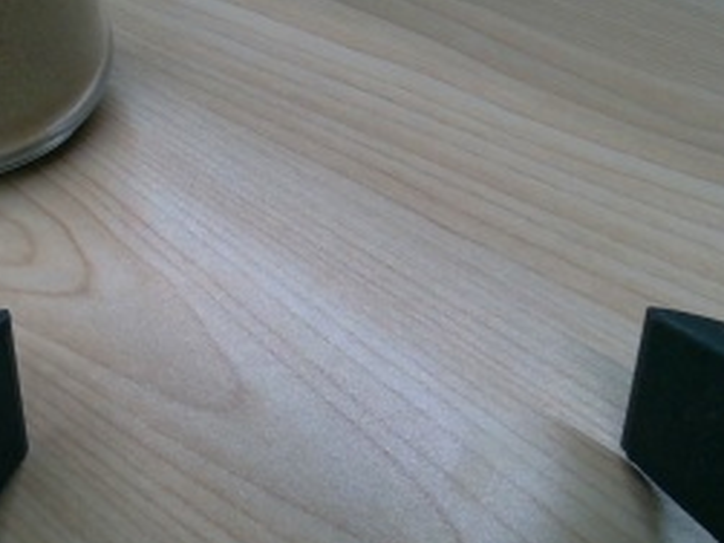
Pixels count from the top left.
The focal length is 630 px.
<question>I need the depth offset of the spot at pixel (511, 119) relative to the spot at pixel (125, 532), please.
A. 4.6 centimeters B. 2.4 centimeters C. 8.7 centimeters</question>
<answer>C</answer>
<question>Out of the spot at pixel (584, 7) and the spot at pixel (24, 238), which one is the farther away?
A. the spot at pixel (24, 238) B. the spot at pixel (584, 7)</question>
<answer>B</answer>
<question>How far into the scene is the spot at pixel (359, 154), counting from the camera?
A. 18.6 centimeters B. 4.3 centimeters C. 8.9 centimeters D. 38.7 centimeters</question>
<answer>A</answer>
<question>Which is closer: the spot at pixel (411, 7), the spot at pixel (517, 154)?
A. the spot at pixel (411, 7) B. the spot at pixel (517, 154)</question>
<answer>B</answer>
